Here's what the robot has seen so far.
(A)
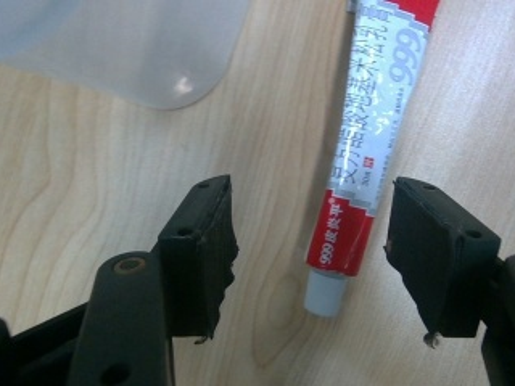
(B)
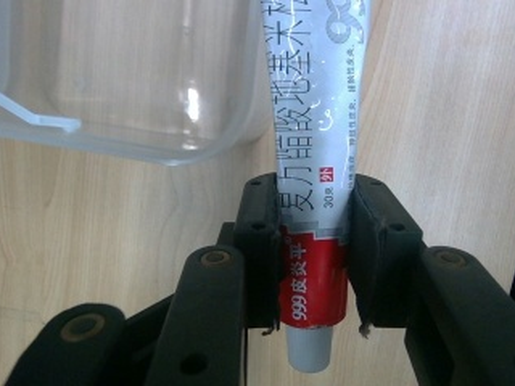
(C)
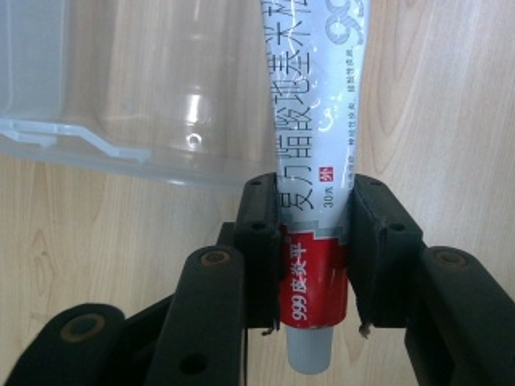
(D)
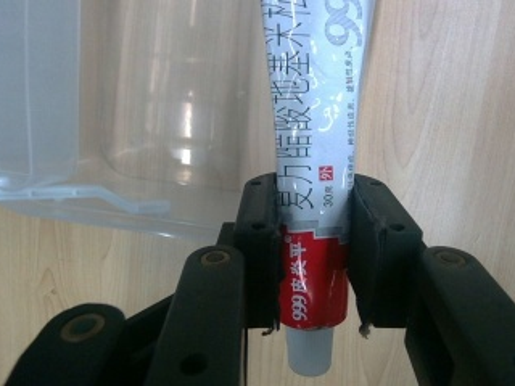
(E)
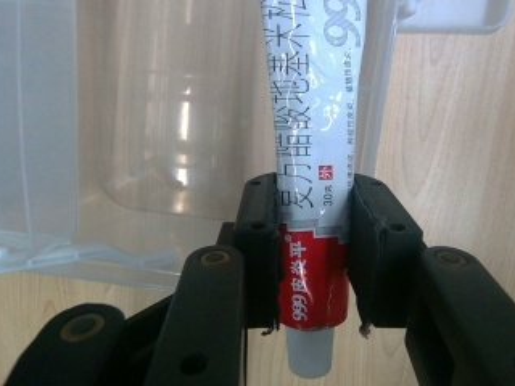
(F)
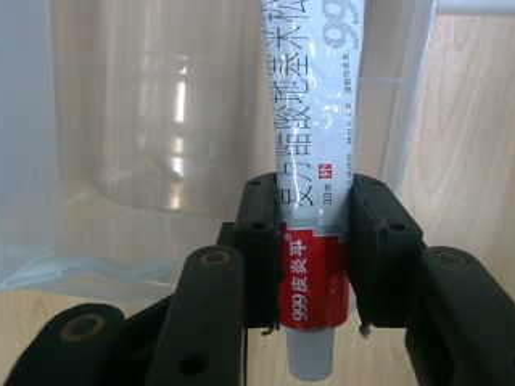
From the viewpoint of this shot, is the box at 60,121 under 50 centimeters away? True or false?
True

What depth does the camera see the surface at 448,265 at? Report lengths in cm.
Along the camera's viewing axis, the surface at 448,265 is 6.8 centimeters out.

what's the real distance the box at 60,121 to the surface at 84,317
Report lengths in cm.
The vector from the box at 60,121 to the surface at 84,317 has a length of 22.0 centimeters.

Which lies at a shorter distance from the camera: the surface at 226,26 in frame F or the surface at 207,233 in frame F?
Of the surface at 226,26 in frame F and the surface at 207,233 in frame F, the camera is closer to the surface at 226,26 in frame F.

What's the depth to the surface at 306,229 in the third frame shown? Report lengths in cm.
The photo places the surface at 306,229 in the third frame shown at a depth of 9.3 centimeters.

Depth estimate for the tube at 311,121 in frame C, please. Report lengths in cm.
The camera sees the tube at 311,121 in frame C at a depth of 8.5 centimeters.

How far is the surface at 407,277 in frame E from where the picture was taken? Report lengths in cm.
The distance from the camera to the surface at 407,277 in frame E is 7.6 centimeters.

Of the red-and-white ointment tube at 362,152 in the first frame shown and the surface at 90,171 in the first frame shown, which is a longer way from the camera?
Depth comparison of the red-and-white ointment tube at 362,152 in the first frame shown and the surface at 90,171 in the first frame shown: the farther is the surface at 90,171 in the first frame shown.

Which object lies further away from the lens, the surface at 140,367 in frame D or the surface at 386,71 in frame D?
Checking the surface at 140,367 in frame D against the surface at 386,71 in frame D, the farther from the camera turns out to be the surface at 386,71 in frame D.

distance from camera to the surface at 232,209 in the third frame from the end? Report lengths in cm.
The distance between the lens and the surface at 232,209 in the third frame from the end is 27.4 centimeters.

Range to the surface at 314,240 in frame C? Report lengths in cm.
The surface at 314,240 in frame C has a depth from the camera of 9.3 centimeters.

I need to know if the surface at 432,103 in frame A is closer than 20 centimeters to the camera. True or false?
True

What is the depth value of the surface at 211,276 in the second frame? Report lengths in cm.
The camera is separated from the surface at 211,276 in the second frame by 6.7 centimeters.

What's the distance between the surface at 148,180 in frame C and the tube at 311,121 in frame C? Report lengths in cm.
The Euclidean distance from the surface at 148,180 in frame C to the tube at 311,121 in frame C measures 23.1 centimeters.

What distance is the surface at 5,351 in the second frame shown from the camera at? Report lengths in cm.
Along the camera's viewing axis, the surface at 5,351 in the second frame shown is 32.6 centimeters out.

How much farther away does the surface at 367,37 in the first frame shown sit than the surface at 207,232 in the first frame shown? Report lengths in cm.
Relative to the surface at 207,232 in the first frame shown, the surface at 367,37 in the first frame shown is further back by 4.6 centimeters.

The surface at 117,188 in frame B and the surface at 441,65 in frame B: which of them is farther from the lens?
Comparing how far the surface at 117,188 in frame B and the surface at 441,65 in frame B are from the camera, the farther is the surface at 117,188 in frame B.

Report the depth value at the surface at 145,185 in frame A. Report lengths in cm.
The z-distance from the camera to the surface at 145,185 in frame A is 15.9 centimeters.

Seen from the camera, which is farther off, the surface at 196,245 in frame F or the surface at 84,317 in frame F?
In terms of distance to the camera, between the surface at 196,245 in frame F and the surface at 84,317 in frame F the larger belongs to the surface at 196,245 in frame F.

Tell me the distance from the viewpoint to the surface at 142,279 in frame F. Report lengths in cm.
The camera depth at the surface at 142,279 in frame F is 26.8 centimeters.

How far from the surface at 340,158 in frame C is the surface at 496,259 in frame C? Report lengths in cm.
Straight-line distance, the surface at 496,259 in frame C to the surface at 340,158 in frame C: 23.3 centimeters.

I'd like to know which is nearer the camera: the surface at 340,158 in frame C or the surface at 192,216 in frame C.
Comparing how far the surface at 340,158 in frame C and the surface at 192,216 in frame C are from the camera, the nearer is the surface at 340,158 in frame C.

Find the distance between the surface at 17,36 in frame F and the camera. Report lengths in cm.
Looking through the camera, the surface at 17,36 in frame F is about 23.2 centimeters away.

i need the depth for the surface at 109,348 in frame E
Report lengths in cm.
The z-distance from the camera to the surface at 109,348 in frame E is 5.6 centimeters.

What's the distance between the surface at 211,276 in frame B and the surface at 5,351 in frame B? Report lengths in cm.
The vector from the surface at 211,276 in frame B to the surface at 5,351 in frame B has a length of 35.9 centimeters.

